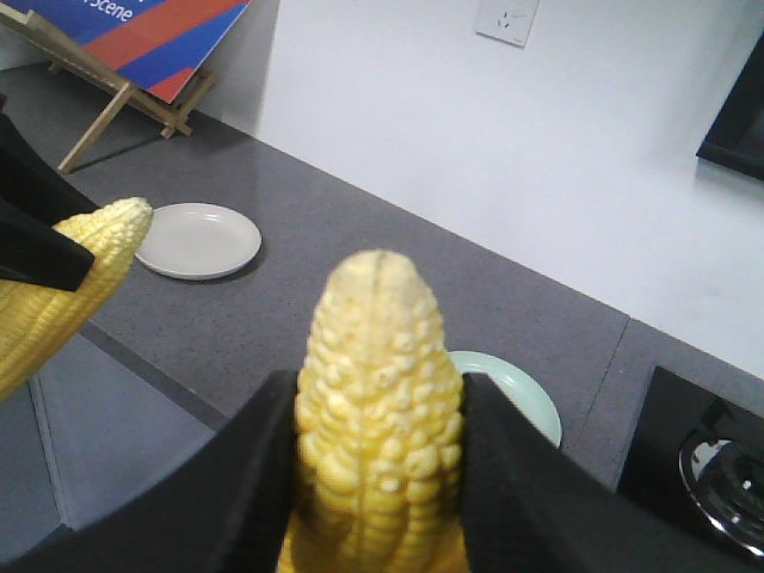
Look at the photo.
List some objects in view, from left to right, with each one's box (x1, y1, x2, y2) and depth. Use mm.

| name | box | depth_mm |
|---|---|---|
| wooden stand | [0, 2, 216, 173] | 1006 |
| white plate | [136, 203, 261, 281] | 968 |
| white plate | [450, 351, 562, 446] | 807 |
| black gas stove | [617, 368, 764, 571] | 761 |

